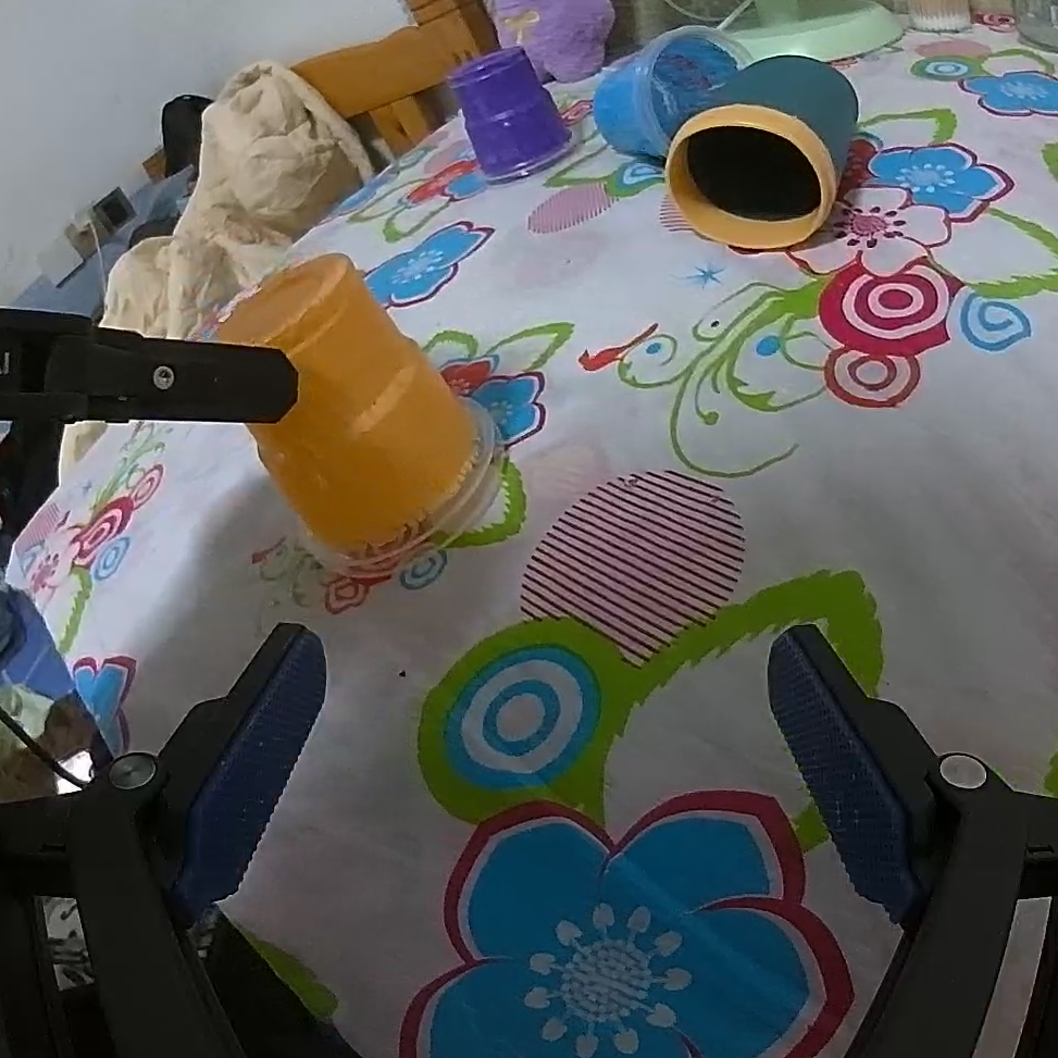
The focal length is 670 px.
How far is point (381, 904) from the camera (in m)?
0.125
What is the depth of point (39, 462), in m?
0.929
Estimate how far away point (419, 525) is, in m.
0.201
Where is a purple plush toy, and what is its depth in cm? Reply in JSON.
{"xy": [547, 3], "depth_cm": 52.3}
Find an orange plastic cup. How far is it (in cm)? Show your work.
Position in the image: (377, 450)
Endpoints: (271, 475), (421, 351)
Apparent span = √((421 − 271)² + (475 − 351)²) = 195 px
Real span ≈ 5.7 cm
Distance = focal length × real span ÷ apparent span = 670 × 5.7 ÷ 195 = 19.6 cm
